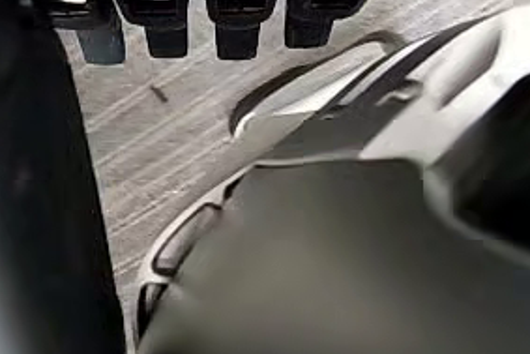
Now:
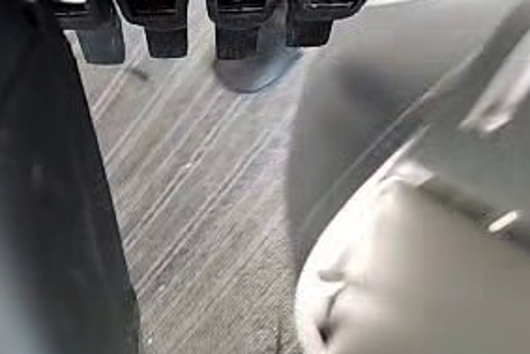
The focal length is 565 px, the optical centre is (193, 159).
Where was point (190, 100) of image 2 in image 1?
[195, 136]
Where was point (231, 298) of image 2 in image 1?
hidden
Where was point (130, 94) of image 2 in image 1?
[142, 112]
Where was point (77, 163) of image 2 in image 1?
on the gripper
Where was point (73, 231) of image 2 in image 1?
on the gripper
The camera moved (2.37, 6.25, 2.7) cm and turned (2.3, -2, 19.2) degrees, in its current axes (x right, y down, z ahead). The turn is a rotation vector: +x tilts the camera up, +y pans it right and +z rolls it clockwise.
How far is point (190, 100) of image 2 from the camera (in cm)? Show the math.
Same point in image 1: (195, 136)
Lens distortion: small
Without the rotation = (195, 136) rotated by (-2.3, 2, -19.2) degrees = (210, 156)
Shift in y = 156 − 100 = 56 px
Pixels from centre = 156 − 159 = -3 px
Depth = (focal length × move down − pixels from centre × move ahead) / shift = (565 × 6.25 − (-3) × 2.7) / 56 = (3531.25 − (-8.1)) / 56 = 3539.35 / 56 = 63.2 cm
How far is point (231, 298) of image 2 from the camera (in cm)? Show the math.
Same point in image 1: hidden, so can't triangulate
Estimated depth ≈ 66.2 cm
